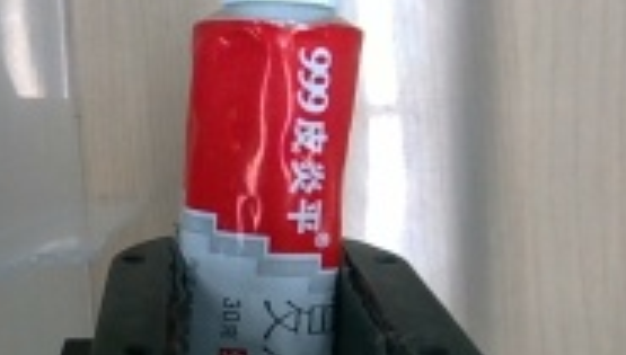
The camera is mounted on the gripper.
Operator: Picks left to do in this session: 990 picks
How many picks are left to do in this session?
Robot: There are 990 picks left to do.
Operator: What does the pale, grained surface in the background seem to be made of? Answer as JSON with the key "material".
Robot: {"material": "wood"}
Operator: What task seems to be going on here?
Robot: Gripping an ointment tube
Operator: Can you estimate how far the spot at (313, 289) is from the spot at (340, 103)? I need it in inches. No need to be exact.
Robot: 1
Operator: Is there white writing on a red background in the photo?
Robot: Yes, there is.
Operator: Work out which of the spot at (38, 76) and the spot at (465, 353) is closer to the camera.
Robot: spot at (465, 353)
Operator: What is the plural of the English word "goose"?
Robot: Geese
Operator: Which is at less depth: the spot at (519, 262) or the red-and-white ointment tube near (269, 167)?
Robot: red-and-white ointment tube near (269, 167)
